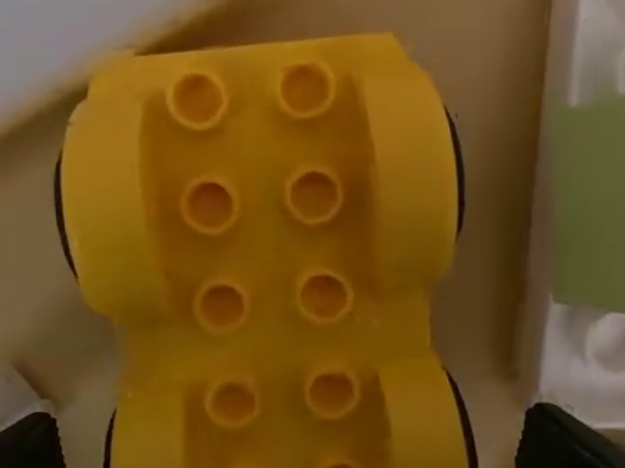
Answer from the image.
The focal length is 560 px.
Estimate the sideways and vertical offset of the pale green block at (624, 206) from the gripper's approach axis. Right 5.3 cm, up 3.9 cm.
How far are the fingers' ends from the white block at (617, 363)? 6.9 cm.
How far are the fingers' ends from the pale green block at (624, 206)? 6.6 cm.
